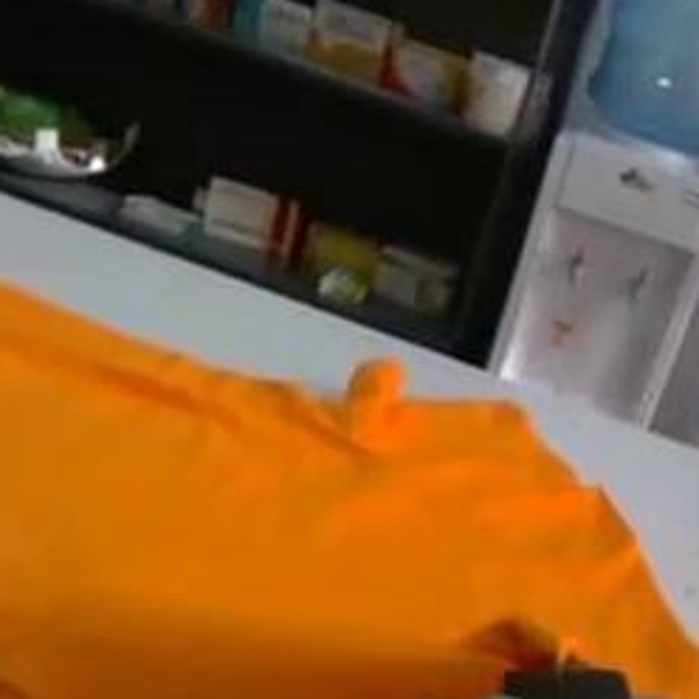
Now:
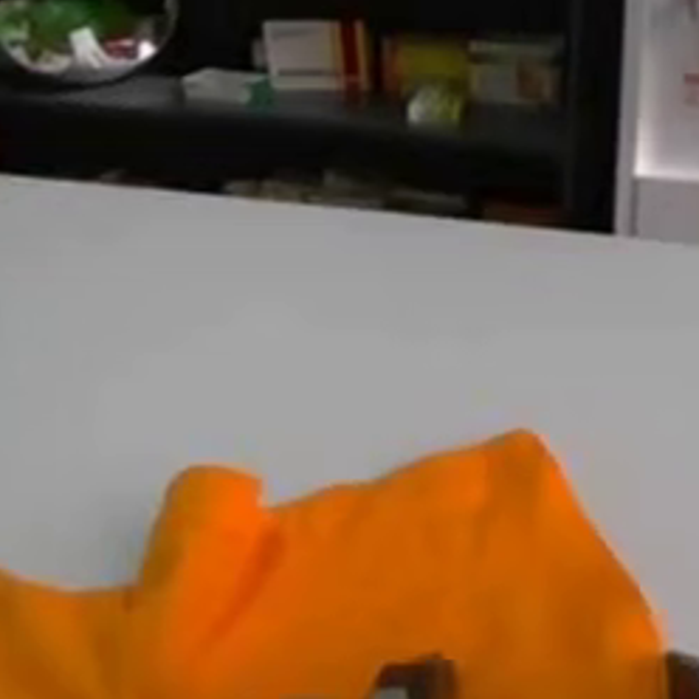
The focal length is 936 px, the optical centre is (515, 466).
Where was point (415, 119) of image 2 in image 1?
[325, 291]
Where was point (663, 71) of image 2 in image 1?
[538, 312]
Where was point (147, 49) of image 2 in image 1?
[98, 164]
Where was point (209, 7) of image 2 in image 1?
[163, 149]
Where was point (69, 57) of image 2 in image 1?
[26, 148]
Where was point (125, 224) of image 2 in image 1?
[192, 281]
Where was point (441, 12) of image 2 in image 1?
[366, 216]
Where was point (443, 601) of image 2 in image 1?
[418, 520]
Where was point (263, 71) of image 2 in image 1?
[199, 215]
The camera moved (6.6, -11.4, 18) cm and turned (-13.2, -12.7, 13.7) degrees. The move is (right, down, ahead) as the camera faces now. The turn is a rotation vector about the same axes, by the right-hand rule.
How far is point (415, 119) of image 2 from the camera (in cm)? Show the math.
In image 1: (325, 291)
Lens distortion: small
Without the rotation = (325, 291) rotated by (13.2, 12.7, -13.7) degrees = (464, 91)
Disparity in x = 464 - 415 = 49 px
Pixels from centre = 464 - 515 = -51 px
Depth = (focal length × move right - pixels from centre × move ahead) / disparity = (936 × 6.6 - (-51) × 18) / 49 = (6177.6 - (-918)) / 49 = 7095.6 / 49 = 144.8 cm
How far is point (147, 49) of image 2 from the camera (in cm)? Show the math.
In image 1: (98, 164)
Lens distortion: small
Without the rotation = (98, 164) rotated by (13.2, 12.7, -13.7) degrees = (217, 30)
Disparity in x = 217 - 147 = 70 px
Pixels from centre = 217 - 515 = -298 px
Depth = (focal length × move right - pixels from centre × move ahead) / disparity = (936 × 6.6 - (-298) × 18) / 70 = (6177.6 - (-5364)) / 70 = 11541.6 / 70 = 164.9 cm
